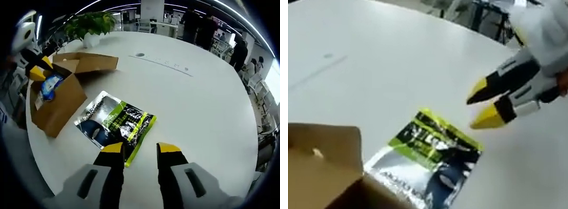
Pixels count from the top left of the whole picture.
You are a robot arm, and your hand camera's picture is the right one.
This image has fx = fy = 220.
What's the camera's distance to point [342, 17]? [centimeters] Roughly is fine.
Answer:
Roughly 67 centimeters.
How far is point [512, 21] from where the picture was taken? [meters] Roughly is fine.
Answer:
The depth is 0.24 meters.
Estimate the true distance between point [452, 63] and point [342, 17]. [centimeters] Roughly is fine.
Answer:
Close to 41 centimeters.
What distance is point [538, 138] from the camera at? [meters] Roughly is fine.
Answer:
Depth: 0.40 meters.
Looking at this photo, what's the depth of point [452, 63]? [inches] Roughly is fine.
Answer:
21 inches or so.
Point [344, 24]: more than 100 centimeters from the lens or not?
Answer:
no
